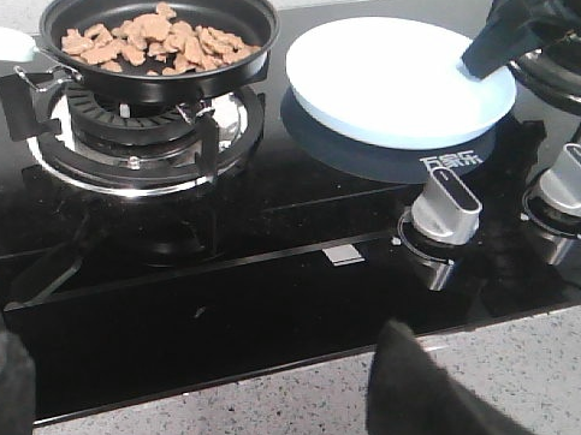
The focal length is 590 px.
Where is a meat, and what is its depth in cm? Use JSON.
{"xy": [144, 39], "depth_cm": 41.7}
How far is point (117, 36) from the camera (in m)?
0.436
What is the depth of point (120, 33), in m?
0.435
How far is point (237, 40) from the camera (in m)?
0.438
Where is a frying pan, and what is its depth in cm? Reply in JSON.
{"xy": [237, 11], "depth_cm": 45.5}
